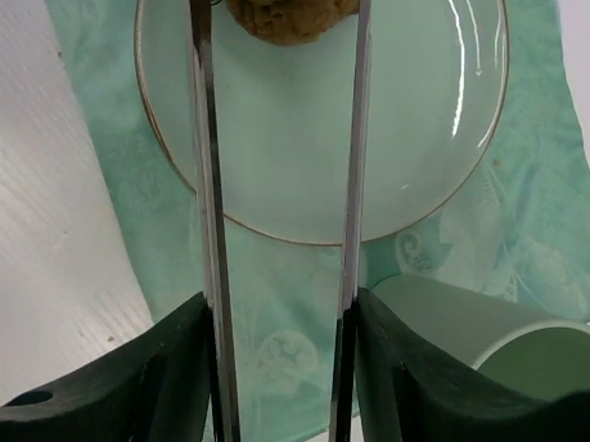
Operator: How much distance separates the camera from point <73, 212>?
Robot: 26 cm
Operator: what is distance of point <95, 419> to the camera
Robot: 6 cm
Operator: Which one is deeper in the image, point <537, 388> or point <374, 194>?
Robot: Point <374, 194>
Operator: Give me the range from the camera to point <426, 289>.
Robot: 27 cm
Operator: Find the distance between point <120, 113> and the camera.
Robot: 25 cm
